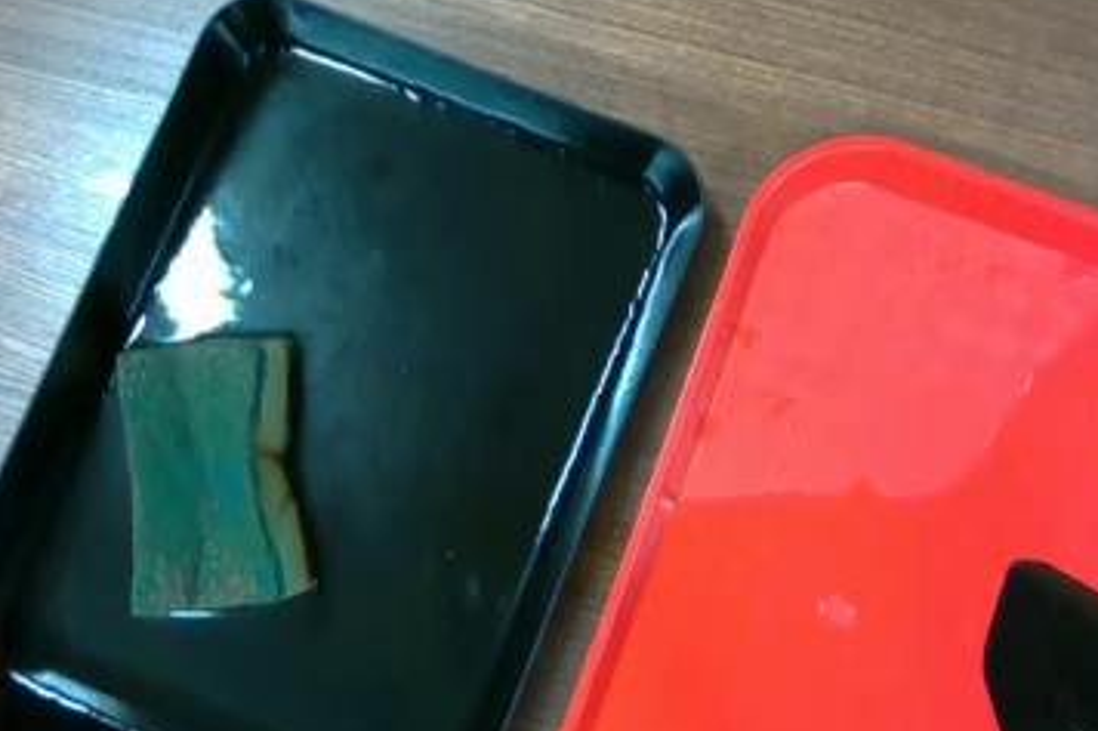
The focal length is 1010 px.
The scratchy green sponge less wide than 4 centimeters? No.
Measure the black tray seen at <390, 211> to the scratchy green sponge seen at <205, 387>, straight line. 9.3 centimeters.
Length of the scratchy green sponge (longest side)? 9.4 centimeters.
